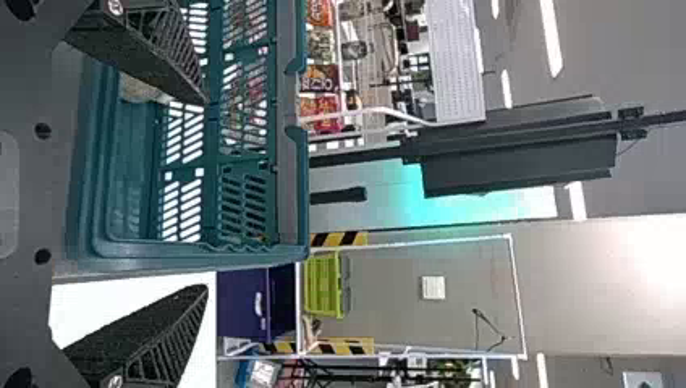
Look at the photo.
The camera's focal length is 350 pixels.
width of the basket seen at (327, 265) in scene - 0.24 metres
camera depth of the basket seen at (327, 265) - 1.89 metres
